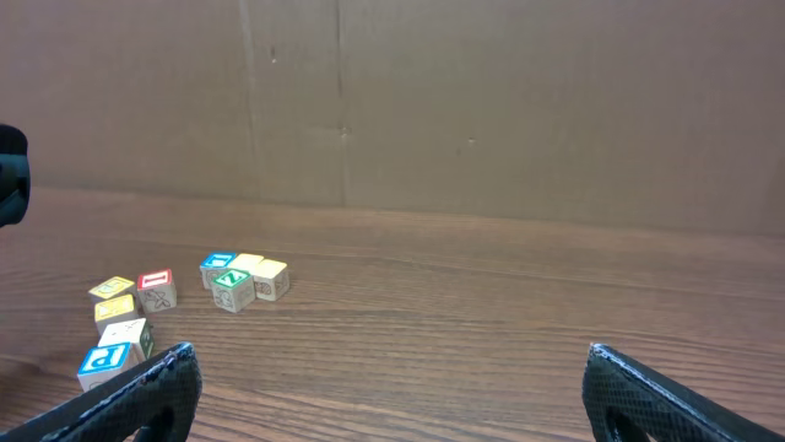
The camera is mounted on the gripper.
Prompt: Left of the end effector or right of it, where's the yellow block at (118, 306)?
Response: Left.

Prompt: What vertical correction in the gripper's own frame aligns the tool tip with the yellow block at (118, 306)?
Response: Down: 154 millimetres.

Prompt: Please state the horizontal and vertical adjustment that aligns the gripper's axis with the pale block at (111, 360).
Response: Left: 215 millimetres, down: 153 millimetres.

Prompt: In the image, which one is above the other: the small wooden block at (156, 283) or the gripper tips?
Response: The small wooden block at (156, 283).

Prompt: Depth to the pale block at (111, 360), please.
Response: Around 303 millimetres.

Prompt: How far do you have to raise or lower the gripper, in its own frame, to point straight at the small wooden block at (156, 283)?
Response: Down: 153 millimetres.

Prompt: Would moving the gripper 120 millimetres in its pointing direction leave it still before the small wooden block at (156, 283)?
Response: Yes.

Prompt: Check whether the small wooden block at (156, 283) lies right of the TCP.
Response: No.

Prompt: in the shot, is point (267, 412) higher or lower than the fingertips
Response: Lower.

